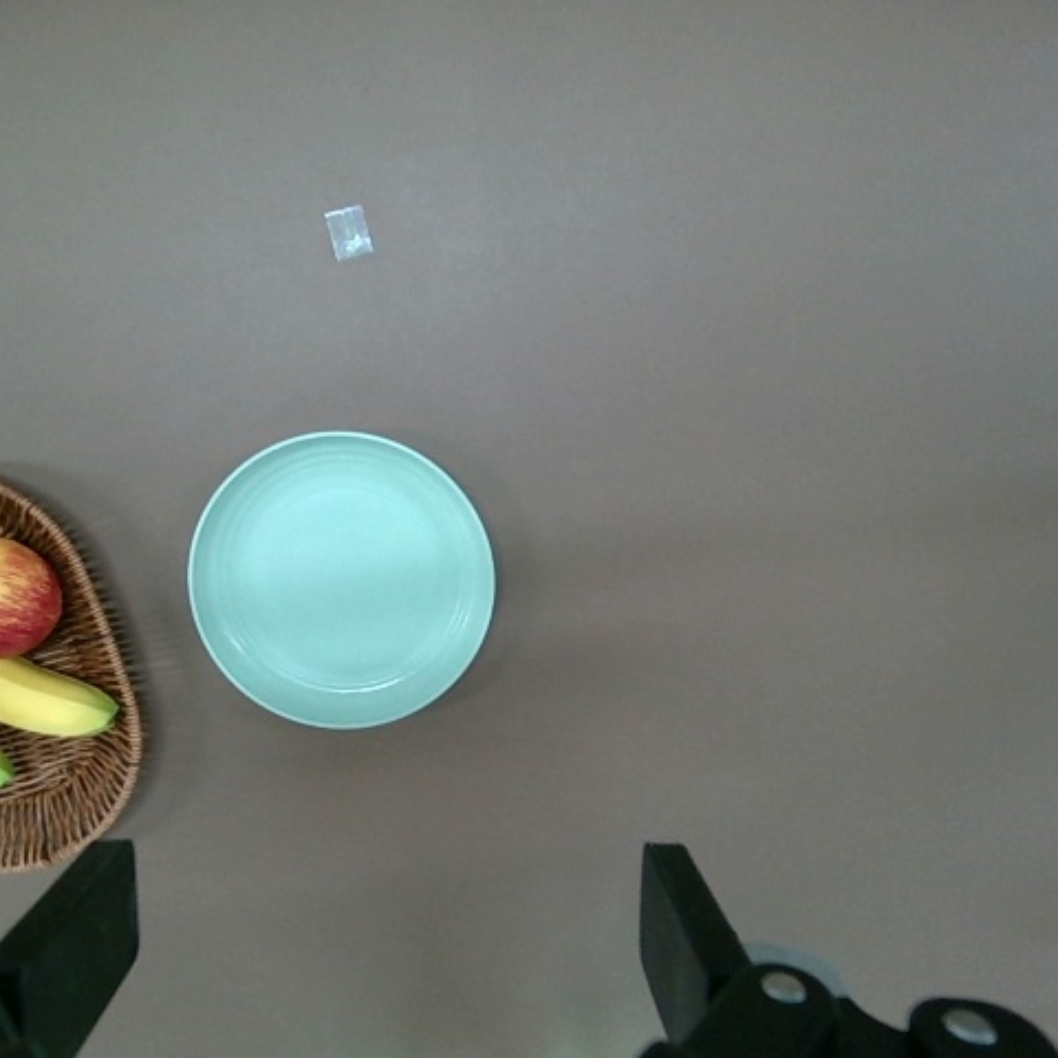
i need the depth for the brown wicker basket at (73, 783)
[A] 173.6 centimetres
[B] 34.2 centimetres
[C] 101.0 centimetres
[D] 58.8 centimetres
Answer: [D] 58.8 centimetres
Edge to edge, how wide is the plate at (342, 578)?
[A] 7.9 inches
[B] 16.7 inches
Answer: [A] 7.9 inches
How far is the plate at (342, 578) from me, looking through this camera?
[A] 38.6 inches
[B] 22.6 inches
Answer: [B] 22.6 inches
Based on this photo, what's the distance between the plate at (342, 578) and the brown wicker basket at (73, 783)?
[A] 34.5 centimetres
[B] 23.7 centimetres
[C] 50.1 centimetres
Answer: [B] 23.7 centimetres
